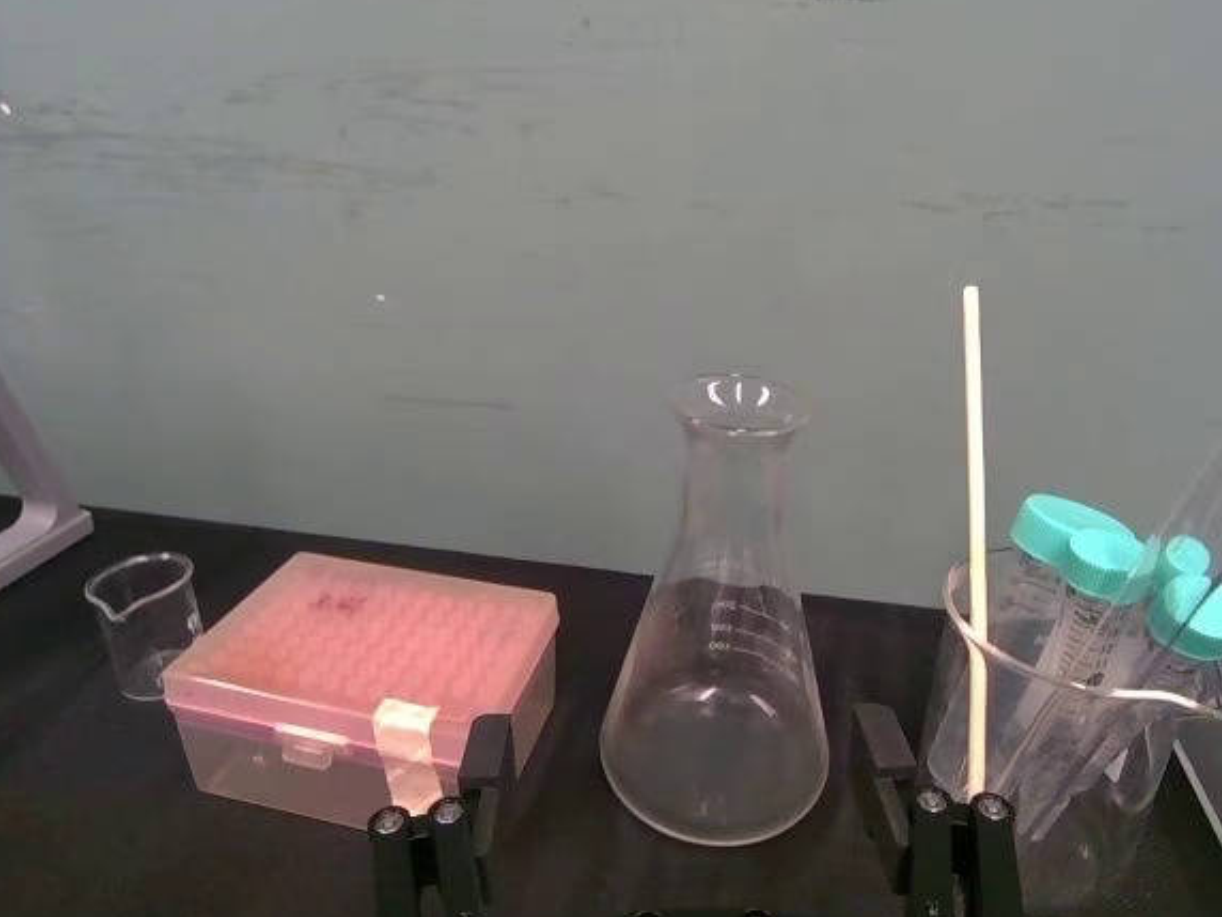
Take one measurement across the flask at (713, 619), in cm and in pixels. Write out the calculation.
Actual size ≈ 15.5 cm
Endpoints: (713, 375), (713, 845)
Size in the image = 845 − 375 = 470 px
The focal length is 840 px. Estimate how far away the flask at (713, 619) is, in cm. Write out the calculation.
Depth = focal length × actual size / size in the image = 840 × 15.5 / 470 = 27.7 cm
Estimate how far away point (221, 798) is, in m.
0.294
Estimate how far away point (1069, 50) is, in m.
0.518
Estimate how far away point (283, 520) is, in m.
0.791
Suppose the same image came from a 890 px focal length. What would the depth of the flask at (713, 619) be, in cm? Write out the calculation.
Depth = focal length × actual size / size in the image = 890 × 15.5 / 470 = 29.4 cm
